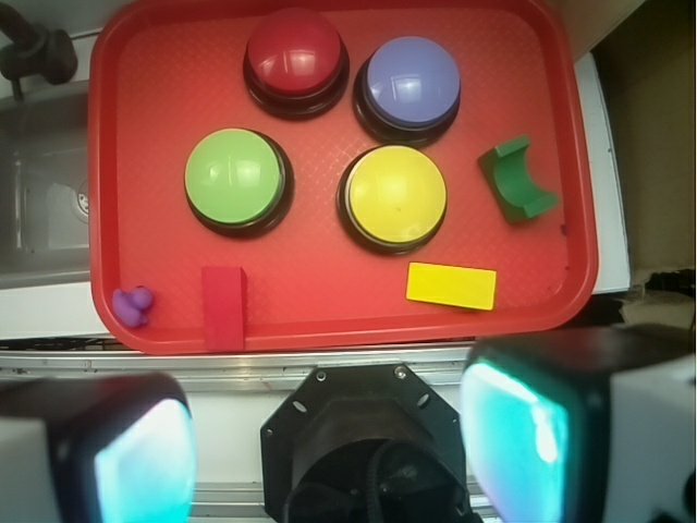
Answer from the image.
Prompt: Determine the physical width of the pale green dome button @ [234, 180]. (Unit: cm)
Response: about 8.0 cm

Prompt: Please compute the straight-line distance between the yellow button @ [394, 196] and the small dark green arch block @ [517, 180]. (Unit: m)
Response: about 0.109 m

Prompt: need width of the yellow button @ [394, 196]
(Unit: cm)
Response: about 7.4 cm

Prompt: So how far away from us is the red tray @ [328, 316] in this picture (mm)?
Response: about 292 mm

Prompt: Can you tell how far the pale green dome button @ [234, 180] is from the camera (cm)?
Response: about 26.5 cm

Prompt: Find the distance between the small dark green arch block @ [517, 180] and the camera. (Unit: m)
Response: about 0.286 m

